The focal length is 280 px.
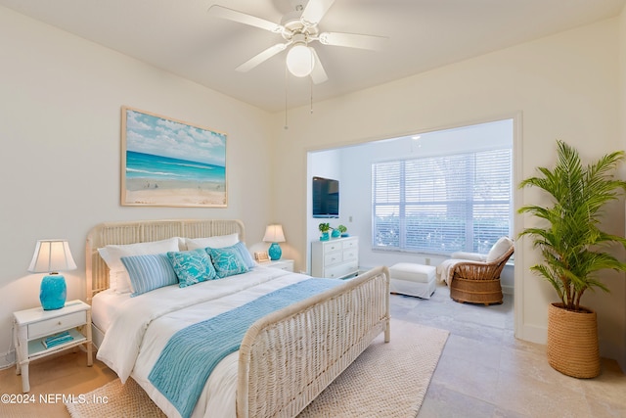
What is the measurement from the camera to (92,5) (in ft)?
7.22

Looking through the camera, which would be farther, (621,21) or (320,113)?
(320,113)

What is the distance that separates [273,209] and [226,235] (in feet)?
3.72

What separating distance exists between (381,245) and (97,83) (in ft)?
17.4

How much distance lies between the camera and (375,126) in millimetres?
3645

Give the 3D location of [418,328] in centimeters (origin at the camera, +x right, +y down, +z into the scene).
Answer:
(116, 132, 305)

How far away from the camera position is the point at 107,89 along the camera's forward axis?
9.13ft

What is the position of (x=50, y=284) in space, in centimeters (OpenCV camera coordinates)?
(-209, 60, 221)

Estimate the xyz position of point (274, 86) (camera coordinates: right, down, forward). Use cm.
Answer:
(-51, -161, 365)

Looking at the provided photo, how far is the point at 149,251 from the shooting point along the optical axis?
8.98 feet

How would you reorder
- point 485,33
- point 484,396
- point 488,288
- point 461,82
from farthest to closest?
point 488,288 > point 461,82 > point 485,33 > point 484,396

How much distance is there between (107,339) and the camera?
2082mm

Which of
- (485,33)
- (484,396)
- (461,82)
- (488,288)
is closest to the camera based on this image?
(484,396)

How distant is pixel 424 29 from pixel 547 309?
9.37 feet

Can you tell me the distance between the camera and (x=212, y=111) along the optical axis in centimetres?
374

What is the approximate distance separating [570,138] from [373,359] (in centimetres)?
268

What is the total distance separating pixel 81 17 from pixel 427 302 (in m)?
4.92

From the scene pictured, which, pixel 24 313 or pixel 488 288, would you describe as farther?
pixel 488 288

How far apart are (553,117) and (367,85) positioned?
2.01 meters

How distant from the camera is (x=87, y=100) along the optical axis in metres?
2.67

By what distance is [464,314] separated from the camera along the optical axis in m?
3.50

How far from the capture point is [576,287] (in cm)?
224

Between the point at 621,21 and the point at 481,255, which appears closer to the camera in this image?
the point at 621,21
